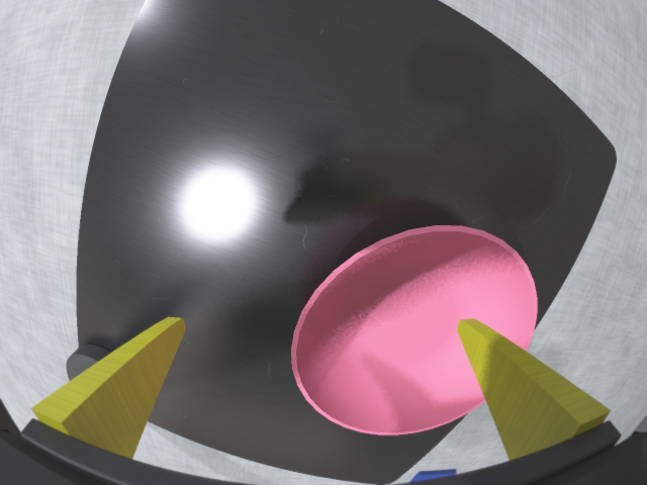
- claw tip to the bowl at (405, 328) distance: 4.8 in.
- shift to point the fingers at the tile: 5.2 in right; 11.4 in down.
- sideways and up-down TCP shift to point (320, 13): 0.0 in left; 5.7 in up.
- point (504, 24) side-to-side offset from the jaws: 4.8 in right.
